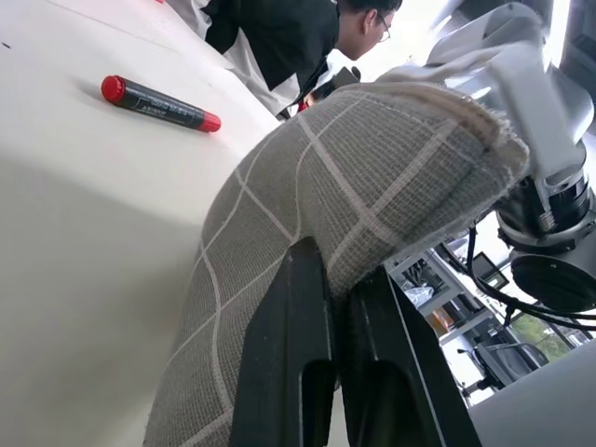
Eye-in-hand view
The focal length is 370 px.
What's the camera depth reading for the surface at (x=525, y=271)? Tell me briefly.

I'd estimate 30.1 centimeters.

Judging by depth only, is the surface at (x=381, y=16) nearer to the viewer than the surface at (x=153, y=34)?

Nope.

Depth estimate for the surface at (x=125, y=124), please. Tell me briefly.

Looks like 24.9 centimeters.

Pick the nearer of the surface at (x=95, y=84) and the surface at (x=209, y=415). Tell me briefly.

The surface at (x=209, y=415) is the nearer one.

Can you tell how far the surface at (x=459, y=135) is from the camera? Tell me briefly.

6.6 centimeters.

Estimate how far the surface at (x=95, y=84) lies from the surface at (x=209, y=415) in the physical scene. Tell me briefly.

It's about 25.6 centimeters.

